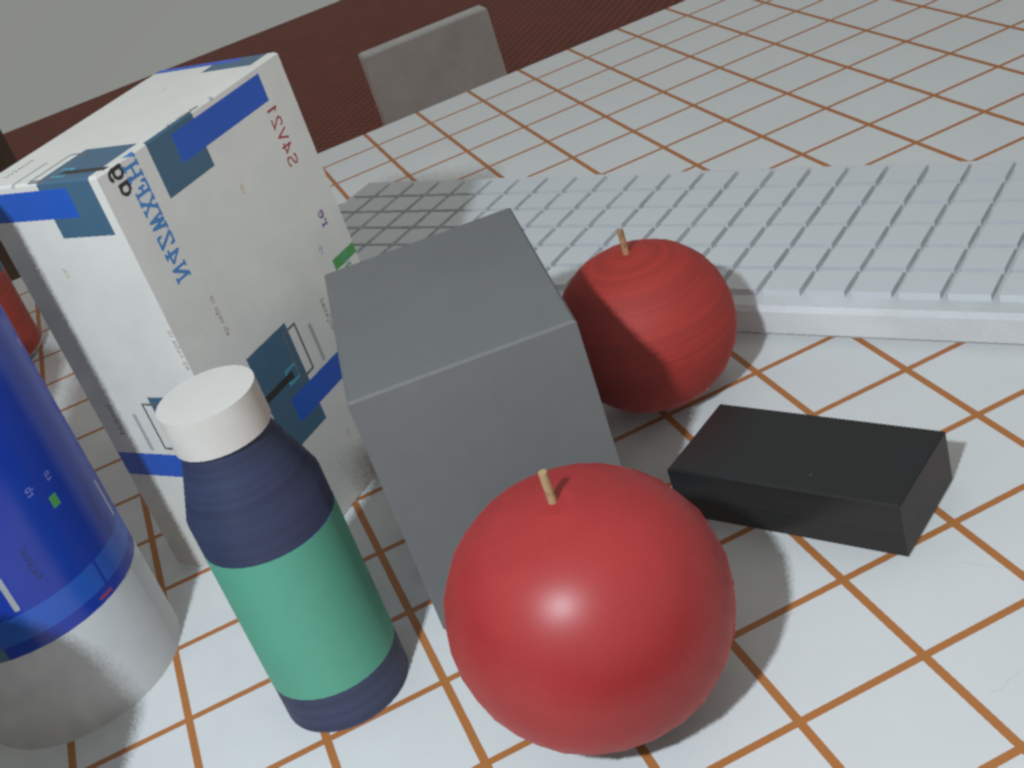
How far away from the viewer does the bottle at <282, 553> sit (cm)? Roughly is fine.

37

How far away from the viewer does the keyboard at <769, 238> sit (cm)? Roughly is fine.

57

How far away from the viewer does the box at <462, 379> sit (cm)? Roughly is fine.

39

How far away from the viewer does point <653, 543> sit (cm)? Roughly is fine.

34

How far away from the viewer does point <284, 621> sit (cm)? Roughly is fine.

39

